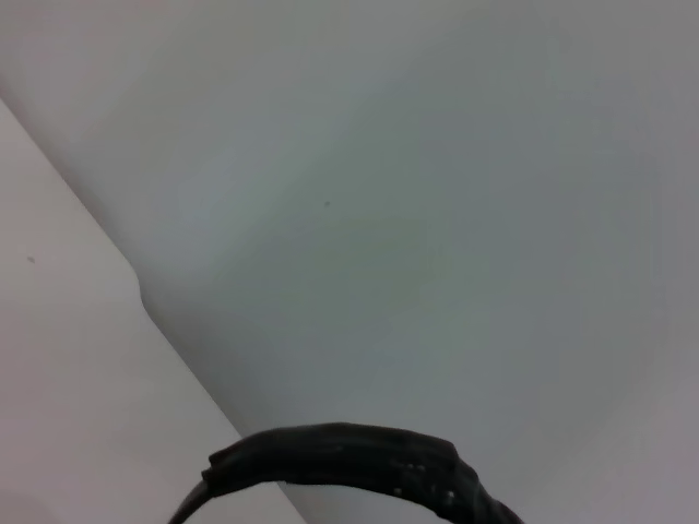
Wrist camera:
point (495, 222)–point (345, 280) distance (mm): 116
point (134, 151)–point (511, 374) distance (mm): 365
point (637, 373)–point (335, 307) distance (mm): 206
point (511, 374) distance to camera (mm): 434
point (134, 151) depth value (mm): 572
camera distance difference point (14, 67) vs point (335, 307) (mm): 153
point (637, 373) depth from viewpoint (mm): 406
distance camera to point (495, 222) (mm): 446
